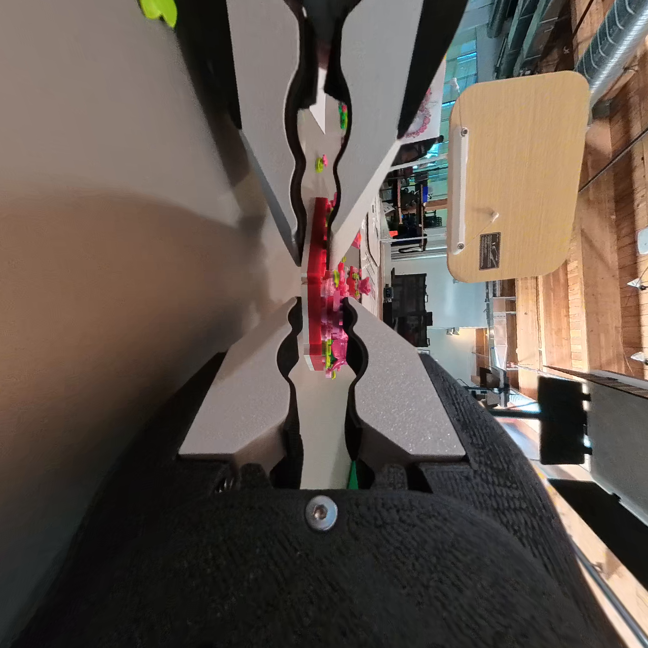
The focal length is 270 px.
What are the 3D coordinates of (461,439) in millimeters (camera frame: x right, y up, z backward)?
(34, -28, -67)

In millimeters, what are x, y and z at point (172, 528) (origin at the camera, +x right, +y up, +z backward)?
(-27, -36, -48)

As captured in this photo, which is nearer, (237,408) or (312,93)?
(237,408)

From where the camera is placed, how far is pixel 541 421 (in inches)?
21.15

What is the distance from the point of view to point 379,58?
0.304ft

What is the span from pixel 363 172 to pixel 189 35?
0.279 ft

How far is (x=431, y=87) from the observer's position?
1.691 feet

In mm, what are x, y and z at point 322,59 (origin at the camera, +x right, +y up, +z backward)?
(-1, 124, -127)

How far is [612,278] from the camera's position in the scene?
3609 millimetres

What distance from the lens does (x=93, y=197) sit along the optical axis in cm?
7.3

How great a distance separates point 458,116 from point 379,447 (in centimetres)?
60.8

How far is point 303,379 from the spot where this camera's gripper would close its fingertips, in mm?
79

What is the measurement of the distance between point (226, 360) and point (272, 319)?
0.03 m

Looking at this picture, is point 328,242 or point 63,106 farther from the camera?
point 328,242

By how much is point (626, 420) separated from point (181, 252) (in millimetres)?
643

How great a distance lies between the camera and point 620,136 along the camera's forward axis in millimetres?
3546

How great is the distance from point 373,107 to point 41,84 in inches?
3.72

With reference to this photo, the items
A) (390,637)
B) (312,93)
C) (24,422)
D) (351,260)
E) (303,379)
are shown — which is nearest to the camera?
(390,637)

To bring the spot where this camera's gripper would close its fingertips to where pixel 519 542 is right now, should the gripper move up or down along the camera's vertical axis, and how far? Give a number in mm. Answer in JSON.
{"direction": "down", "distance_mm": 53}

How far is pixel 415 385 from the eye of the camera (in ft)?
0.27

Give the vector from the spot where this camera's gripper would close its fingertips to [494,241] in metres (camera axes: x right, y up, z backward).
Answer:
(0.335, 0.148, -0.381)

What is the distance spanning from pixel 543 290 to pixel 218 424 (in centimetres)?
633.7

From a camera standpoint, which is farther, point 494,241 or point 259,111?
point 494,241

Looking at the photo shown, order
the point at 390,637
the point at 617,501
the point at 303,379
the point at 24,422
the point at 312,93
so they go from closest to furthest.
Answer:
the point at 390,637, the point at 24,422, the point at 312,93, the point at 303,379, the point at 617,501

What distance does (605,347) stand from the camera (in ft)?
11.80

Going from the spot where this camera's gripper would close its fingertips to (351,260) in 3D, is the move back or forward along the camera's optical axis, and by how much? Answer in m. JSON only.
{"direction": "forward", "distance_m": 0.218}

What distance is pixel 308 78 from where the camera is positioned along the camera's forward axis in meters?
0.11
